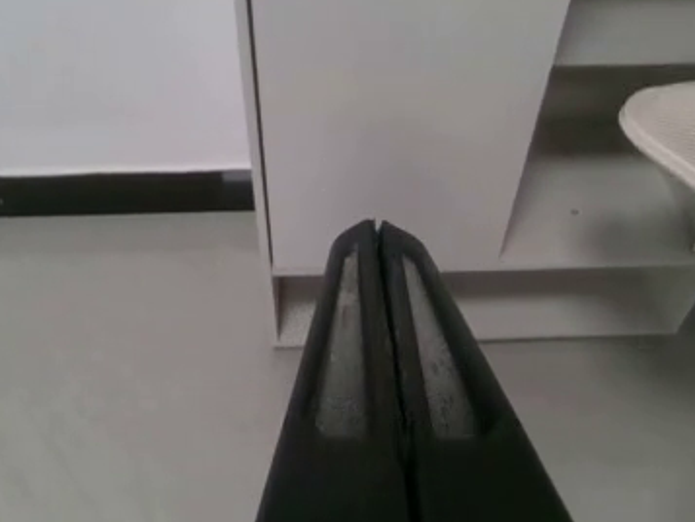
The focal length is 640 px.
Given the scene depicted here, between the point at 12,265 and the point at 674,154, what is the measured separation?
726mm

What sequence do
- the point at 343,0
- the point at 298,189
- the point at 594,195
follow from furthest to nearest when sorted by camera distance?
the point at 594,195 > the point at 298,189 > the point at 343,0

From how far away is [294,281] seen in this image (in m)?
0.747

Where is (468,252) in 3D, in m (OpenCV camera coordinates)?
(0.114, -0.009, 0.614)

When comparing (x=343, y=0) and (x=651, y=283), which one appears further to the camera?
(x=651, y=283)

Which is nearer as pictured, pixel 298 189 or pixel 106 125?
pixel 298 189

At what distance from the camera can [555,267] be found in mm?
649

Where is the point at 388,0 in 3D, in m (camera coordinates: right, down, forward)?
(0.027, -0.175, 0.431)

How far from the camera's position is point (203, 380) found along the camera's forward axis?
0.686 metres

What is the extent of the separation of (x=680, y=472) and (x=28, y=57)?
0.820 m

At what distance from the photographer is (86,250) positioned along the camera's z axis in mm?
791

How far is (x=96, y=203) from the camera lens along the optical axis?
32.13 inches

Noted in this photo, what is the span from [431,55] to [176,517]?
46.4 centimetres

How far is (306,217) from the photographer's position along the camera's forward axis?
0.562 metres

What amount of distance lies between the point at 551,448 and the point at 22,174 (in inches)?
27.58

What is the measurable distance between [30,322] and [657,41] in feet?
2.300

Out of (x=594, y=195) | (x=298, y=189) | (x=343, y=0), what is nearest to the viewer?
(x=343, y=0)

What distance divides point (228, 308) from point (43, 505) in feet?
0.918

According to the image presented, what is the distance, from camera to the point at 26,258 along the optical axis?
0.781m

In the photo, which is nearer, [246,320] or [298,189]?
[298,189]

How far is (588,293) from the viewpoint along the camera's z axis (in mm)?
775

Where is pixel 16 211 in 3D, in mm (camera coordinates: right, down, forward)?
(-432, -65, 811)

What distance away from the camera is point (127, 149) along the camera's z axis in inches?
30.64
